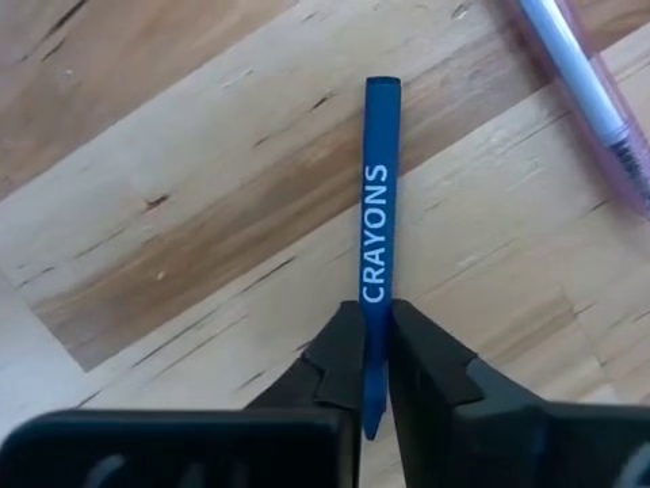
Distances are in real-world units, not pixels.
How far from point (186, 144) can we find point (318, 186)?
0.029m

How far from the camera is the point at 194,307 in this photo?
0.102m

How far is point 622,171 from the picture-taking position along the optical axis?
92 millimetres

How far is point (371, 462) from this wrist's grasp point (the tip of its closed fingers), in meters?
0.036

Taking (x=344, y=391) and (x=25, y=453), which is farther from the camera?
(x=344, y=391)

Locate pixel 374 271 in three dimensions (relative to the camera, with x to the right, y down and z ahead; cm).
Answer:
(1.1, 0.6, 9.5)

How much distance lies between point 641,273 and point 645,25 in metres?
0.054

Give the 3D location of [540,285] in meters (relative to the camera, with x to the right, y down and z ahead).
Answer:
(0.051, 0.010, 0.101)

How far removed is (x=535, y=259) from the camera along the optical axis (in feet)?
0.328

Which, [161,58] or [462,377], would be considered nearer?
[462,377]

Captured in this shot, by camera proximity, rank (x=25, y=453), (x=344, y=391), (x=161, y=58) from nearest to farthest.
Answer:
1. (x=25, y=453)
2. (x=344, y=391)
3. (x=161, y=58)

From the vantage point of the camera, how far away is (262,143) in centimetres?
9.4

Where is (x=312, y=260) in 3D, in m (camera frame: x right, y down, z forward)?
(-0.003, 0.004, 0.100)

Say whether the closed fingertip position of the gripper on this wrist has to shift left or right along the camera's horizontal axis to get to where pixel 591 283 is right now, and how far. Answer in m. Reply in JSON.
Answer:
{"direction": "right", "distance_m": 0.050}

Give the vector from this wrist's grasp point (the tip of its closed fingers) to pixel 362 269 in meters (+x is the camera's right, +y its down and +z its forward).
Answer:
(-0.005, -0.015, -0.013)

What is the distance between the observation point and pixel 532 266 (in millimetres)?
100

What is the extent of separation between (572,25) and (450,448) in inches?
3.31

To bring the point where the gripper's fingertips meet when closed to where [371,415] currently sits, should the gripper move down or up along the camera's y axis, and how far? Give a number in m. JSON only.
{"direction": "down", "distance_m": 0.020}

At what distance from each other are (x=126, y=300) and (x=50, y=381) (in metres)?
0.029

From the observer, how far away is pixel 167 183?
0.096m

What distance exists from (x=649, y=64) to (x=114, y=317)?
0.131 meters

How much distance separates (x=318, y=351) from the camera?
0.254 ft

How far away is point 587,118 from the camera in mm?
91

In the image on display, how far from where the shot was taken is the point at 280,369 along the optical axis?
106 millimetres

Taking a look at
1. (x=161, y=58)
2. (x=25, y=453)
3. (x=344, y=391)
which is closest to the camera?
(x=25, y=453)

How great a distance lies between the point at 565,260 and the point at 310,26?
0.252 ft

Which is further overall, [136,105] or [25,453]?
[136,105]
